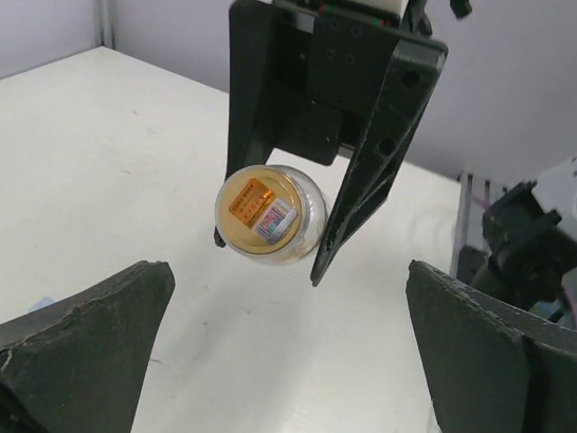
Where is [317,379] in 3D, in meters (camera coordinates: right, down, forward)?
(0.025, 0.143, 0.361)

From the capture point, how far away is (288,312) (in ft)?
1.341

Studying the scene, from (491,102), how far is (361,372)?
1.563ft

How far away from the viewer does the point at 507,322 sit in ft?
0.291

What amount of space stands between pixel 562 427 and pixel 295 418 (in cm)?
29.9

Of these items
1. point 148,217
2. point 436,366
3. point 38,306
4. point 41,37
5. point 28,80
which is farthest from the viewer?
point 41,37

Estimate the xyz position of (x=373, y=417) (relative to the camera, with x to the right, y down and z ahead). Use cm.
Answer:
(7.1, 16.9, 34.5)

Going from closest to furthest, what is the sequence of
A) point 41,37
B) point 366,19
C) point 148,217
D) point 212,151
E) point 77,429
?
point 77,429
point 366,19
point 148,217
point 212,151
point 41,37

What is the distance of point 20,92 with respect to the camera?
1.995 ft

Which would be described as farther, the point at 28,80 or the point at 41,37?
the point at 41,37

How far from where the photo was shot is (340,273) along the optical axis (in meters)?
0.464

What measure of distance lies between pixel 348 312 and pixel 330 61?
11.20 inches

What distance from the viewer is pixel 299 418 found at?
0.331 m

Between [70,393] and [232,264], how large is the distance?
13.96 inches

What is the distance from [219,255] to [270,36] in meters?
0.289

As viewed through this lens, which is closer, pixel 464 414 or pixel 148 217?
pixel 464 414

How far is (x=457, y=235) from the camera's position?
1.847 ft

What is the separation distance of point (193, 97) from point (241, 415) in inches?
20.98

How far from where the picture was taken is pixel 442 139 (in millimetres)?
694

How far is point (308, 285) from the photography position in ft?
1.444

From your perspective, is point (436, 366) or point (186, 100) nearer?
point (436, 366)

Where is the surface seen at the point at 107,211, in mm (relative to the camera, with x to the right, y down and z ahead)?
(-203, -6, 461)

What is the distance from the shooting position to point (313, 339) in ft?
1.285
